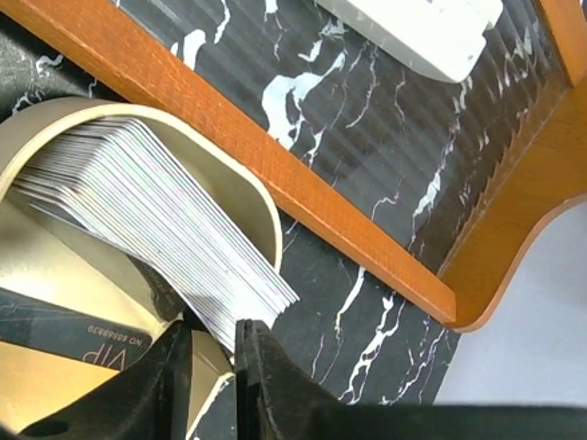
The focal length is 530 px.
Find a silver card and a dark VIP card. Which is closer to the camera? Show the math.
Silver card: pixel (162, 203), depth ≈ 13.7 cm
Dark VIP card: pixel (28, 320), depth ≈ 18.1 cm
Compare the depths: 13.7 < 18.1
Closer to the camera: silver card
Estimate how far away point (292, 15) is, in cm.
20.7
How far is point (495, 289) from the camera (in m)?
0.311
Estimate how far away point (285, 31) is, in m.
0.208
